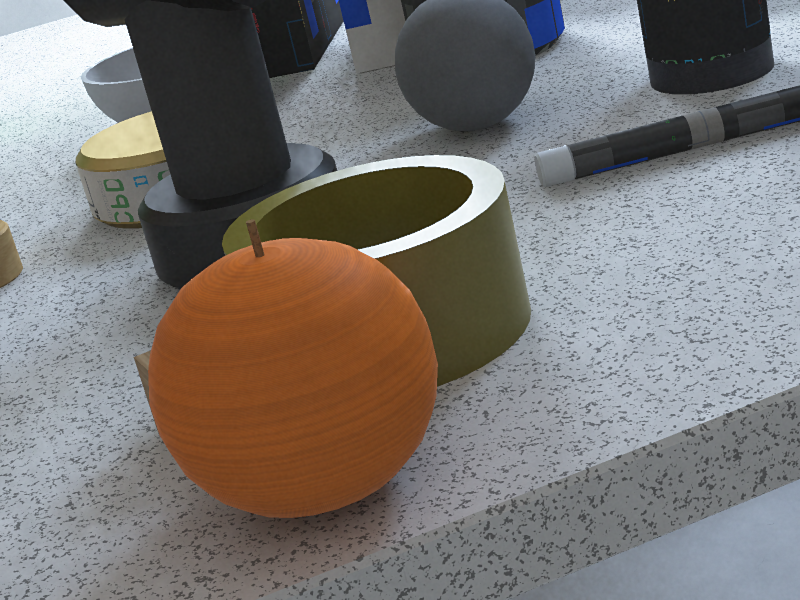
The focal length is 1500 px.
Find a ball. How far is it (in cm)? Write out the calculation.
Pixel: (464, 62)
Opposite edges: (395, 65), (534, 65)
Apparent size = 534 - 395 = 139 px
True size ≈ 6.5 cm
Depth = focal length · true size / apparent size = 1500 · 6.5 / 139 = 70.1 cm
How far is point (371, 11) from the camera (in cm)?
85.4
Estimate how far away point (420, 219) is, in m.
0.541
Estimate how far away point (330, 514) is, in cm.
42.0
